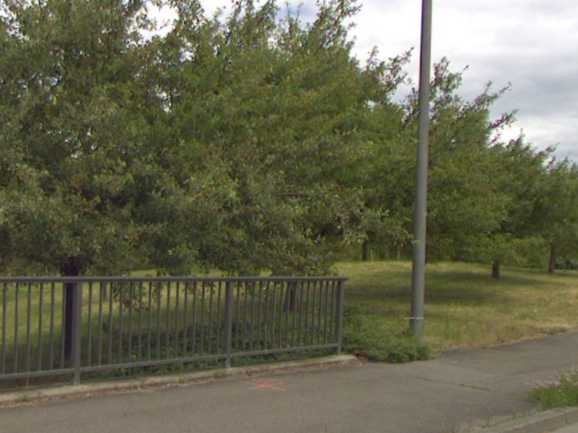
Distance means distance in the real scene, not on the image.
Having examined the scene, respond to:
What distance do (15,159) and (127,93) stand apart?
3.32 metres

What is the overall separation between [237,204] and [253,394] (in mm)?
2935

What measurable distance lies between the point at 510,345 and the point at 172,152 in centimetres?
714

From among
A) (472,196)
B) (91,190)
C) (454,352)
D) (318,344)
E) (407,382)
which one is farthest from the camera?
(472,196)

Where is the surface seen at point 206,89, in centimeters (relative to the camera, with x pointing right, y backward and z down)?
(-115, -1175, -169)

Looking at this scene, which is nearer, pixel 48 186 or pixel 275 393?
pixel 275 393

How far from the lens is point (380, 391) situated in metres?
9.13

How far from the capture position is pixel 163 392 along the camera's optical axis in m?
7.90

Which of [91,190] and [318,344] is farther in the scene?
[91,190]

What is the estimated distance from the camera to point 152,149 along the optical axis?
11402 millimetres

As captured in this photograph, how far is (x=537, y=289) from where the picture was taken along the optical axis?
97.7 feet

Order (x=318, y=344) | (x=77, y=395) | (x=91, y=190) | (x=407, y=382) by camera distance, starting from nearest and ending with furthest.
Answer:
(x=77, y=395), (x=407, y=382), (x=318, y=344), (x=91, y=190)

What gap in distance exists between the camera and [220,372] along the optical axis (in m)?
9.04

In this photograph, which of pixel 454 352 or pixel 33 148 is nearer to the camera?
pixel 33 148

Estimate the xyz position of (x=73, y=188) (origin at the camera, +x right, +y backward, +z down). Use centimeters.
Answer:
(-274, -1048, -36)

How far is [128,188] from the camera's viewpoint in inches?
449

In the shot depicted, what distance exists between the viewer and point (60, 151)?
11.8m

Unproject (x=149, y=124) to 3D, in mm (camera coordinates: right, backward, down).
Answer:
(-1842, -11134, -1193)

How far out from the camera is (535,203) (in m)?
26.7

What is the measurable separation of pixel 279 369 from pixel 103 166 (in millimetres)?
3350

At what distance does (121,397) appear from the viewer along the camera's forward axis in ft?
24.4

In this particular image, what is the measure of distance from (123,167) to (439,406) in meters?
4.26

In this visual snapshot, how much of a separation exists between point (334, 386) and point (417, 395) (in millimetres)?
828
